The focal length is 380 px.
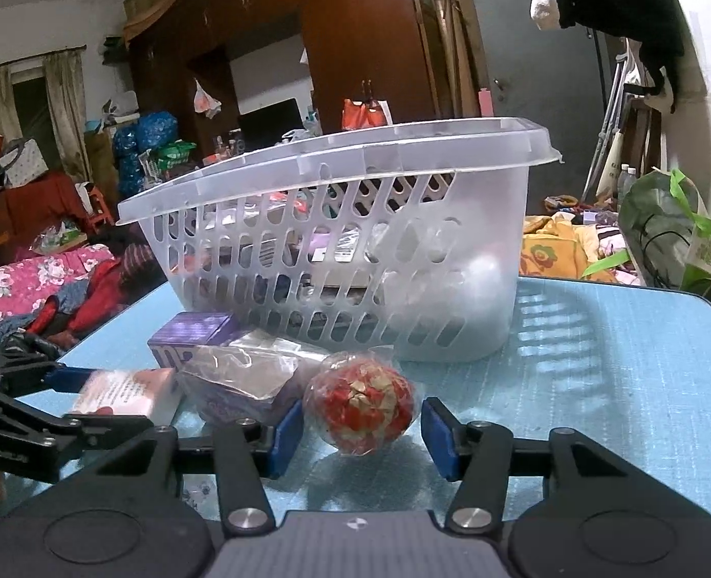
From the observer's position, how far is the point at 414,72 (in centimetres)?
199.1

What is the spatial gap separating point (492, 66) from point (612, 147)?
1143 millimetres

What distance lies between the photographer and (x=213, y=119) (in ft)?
9.514

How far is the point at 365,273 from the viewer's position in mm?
204

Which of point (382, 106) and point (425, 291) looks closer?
point (425, 291)

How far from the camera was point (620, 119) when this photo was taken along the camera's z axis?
48.80 inches

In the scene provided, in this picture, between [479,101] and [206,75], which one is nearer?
[479,101]

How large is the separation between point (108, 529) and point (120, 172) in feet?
11.916

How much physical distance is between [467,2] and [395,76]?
0.802 meters

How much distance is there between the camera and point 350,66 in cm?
211.8

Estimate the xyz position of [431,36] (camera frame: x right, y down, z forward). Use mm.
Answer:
(458, -1577, 1961)

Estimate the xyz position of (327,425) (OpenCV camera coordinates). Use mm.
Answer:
(-10, 46, 124)

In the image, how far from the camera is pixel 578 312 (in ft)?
0.782

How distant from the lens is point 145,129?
261.8cm

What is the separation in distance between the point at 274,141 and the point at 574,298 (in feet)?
9.708

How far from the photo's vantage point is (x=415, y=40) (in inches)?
74.20

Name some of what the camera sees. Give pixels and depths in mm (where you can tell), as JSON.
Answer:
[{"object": "clear slotted basket", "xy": [367, 143]}, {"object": "red-and-gold ball", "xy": [360, 409], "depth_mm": 121}, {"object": "box", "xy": [127, 392], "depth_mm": 200}]

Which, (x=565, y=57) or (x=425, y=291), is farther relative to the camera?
(x=565, y=57)
